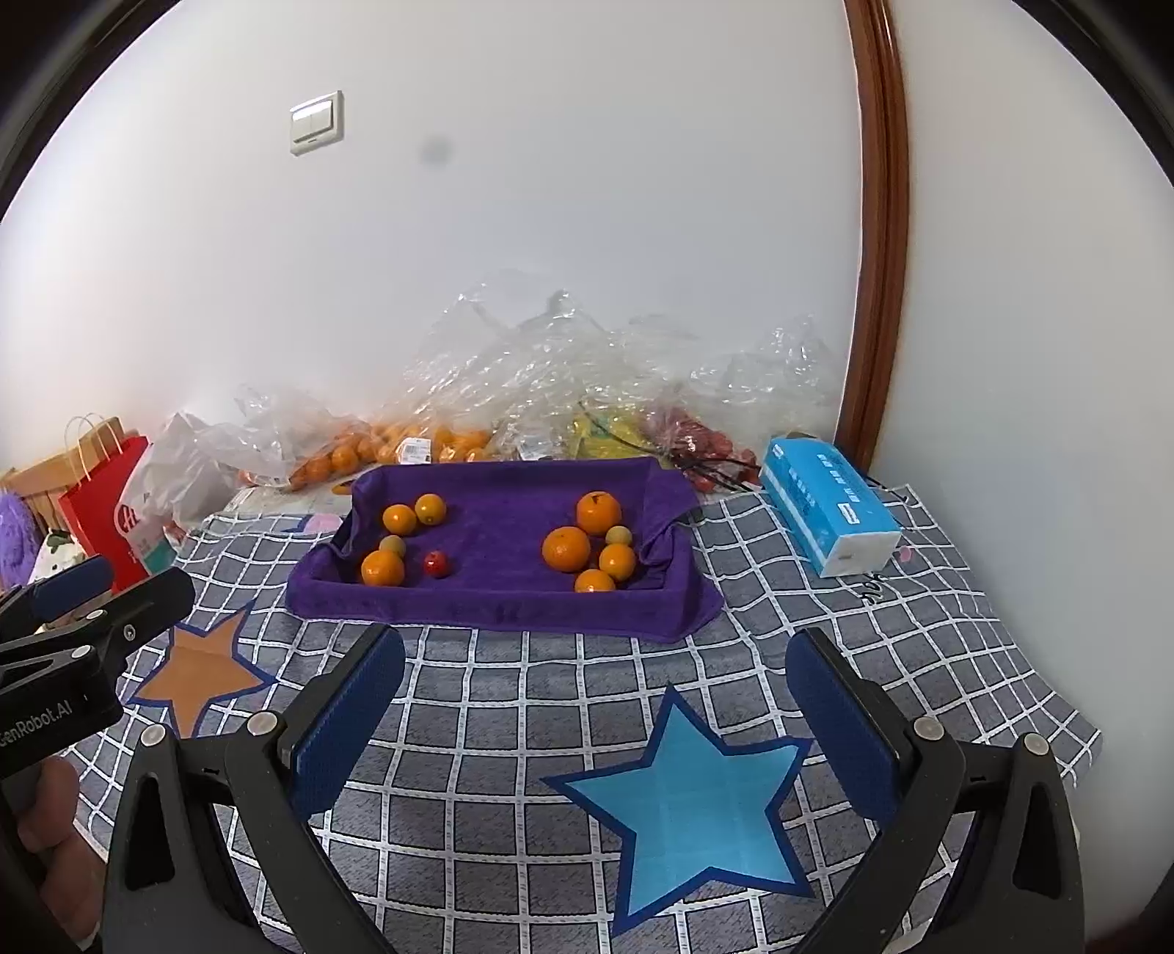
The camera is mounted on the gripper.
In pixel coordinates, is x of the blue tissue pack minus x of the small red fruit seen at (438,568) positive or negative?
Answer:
positive
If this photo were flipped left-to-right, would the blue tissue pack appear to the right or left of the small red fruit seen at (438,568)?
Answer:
left
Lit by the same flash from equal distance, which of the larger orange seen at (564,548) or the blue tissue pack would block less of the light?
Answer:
the larger orange
